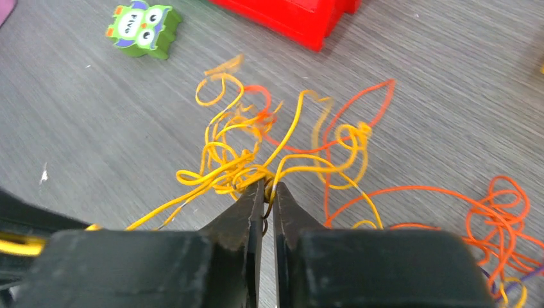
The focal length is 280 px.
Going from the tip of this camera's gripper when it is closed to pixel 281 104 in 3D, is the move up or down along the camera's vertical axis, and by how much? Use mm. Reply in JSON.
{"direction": "up", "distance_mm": 60}

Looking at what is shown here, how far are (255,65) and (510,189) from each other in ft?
0.70

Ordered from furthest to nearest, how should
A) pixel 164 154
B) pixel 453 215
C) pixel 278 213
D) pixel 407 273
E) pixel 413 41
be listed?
pixel 164 154
pixel 413 41
pixel 453 215
pixel 278 213
pixel 407 273

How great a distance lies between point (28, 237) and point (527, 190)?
26.1 centimetres

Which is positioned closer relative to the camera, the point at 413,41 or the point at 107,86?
the point at 413,41

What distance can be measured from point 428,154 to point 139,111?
261 mm

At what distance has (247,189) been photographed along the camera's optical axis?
12.6 centimetres

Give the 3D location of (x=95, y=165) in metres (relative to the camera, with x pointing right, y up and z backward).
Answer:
(-0.180, -0.010, -0.278)

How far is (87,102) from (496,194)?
1.239ft

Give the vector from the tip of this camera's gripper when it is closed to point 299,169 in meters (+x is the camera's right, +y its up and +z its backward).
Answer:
(0.024, 0.006, -0.070)

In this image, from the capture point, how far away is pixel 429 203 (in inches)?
7.67

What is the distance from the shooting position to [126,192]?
0.26m

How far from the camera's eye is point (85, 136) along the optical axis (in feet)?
0.95

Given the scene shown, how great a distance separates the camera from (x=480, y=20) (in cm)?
20.8

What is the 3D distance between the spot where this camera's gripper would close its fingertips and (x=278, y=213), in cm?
5.2

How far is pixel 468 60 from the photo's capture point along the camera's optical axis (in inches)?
8.07

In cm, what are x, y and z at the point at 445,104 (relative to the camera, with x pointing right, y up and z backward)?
(12.7, 3.7, -20.4)

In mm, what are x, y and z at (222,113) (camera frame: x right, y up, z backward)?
(-46, 38, -251)

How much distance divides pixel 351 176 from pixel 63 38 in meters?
0.36

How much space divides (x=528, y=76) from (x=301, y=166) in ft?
0.56

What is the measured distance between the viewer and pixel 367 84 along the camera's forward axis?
22.2 cm

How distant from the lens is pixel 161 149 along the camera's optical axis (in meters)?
0.26

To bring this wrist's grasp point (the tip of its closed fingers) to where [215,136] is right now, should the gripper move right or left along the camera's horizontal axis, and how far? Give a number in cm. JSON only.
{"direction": "left", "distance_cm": 4.9}

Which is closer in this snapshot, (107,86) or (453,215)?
(453,215)

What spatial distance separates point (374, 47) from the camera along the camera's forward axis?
0.740ft

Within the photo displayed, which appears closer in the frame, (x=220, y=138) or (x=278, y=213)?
(x=278, y=213)

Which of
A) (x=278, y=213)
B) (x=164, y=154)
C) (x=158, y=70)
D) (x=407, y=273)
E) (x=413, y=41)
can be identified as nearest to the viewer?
(x=407, y=273)
